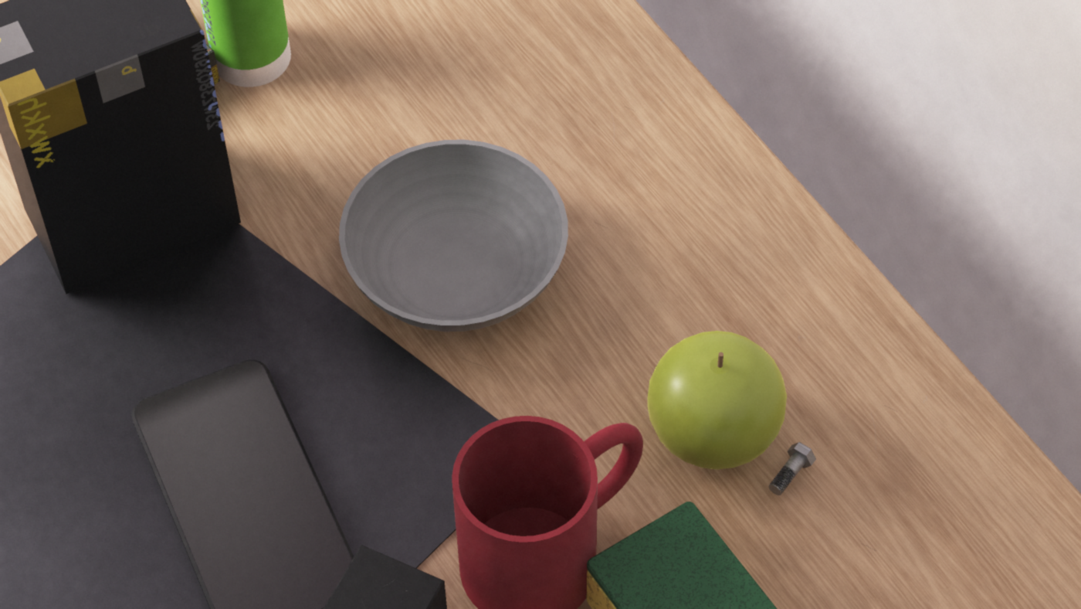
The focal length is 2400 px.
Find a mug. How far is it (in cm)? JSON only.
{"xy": [533, 498], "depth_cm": 118.1}
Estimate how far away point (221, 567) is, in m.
1.165
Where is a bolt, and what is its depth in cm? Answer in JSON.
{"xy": [792, 467], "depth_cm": 119.3}
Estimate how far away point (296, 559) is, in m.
1.167
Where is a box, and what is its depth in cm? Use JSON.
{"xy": [112, 131], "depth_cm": 118.5}
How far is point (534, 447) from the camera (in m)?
1.139
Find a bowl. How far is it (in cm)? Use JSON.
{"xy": [453, 234], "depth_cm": 128.2}
